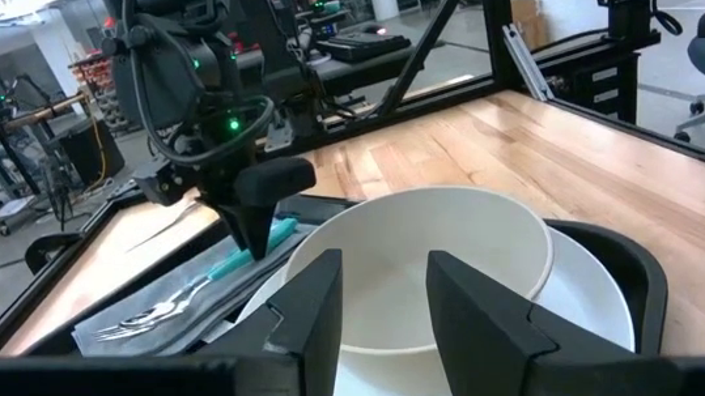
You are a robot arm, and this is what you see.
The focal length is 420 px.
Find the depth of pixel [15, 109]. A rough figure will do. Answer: 340 centimetres.
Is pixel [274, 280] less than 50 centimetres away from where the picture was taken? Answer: Yep.
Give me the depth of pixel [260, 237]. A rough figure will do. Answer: 41 centimetres.
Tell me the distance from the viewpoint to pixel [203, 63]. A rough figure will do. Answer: 31 centimetres.
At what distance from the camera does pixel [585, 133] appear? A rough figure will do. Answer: 51 centimetres.
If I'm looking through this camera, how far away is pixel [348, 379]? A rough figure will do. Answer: 27 centimetres.
